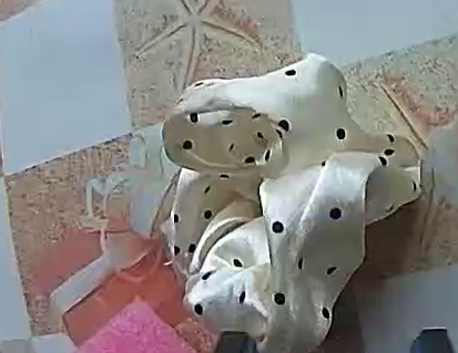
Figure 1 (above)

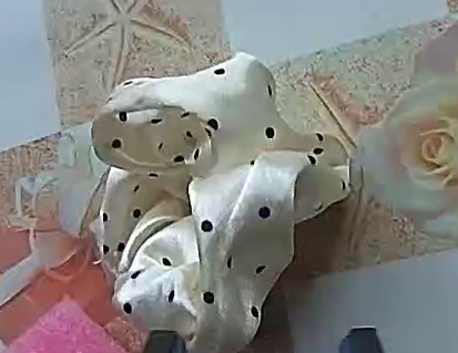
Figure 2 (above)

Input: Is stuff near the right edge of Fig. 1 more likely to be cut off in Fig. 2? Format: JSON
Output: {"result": "no"}
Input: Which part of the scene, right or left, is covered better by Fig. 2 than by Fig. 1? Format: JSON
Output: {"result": "right"}
